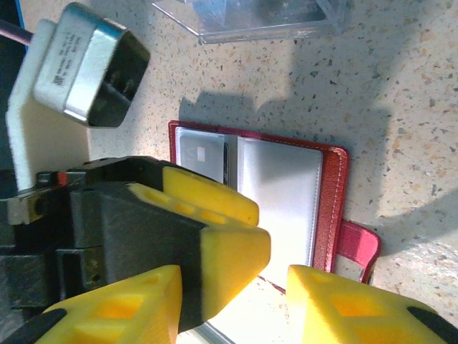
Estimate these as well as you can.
Where is the red wallet near 338,236 left-right relative to the gripper fingers, and how far, in centimetres?
5.8 right
Teleop check — nudging the hand 3 centimeters forward, would it still be short of the red wallet near 338,236?
yes
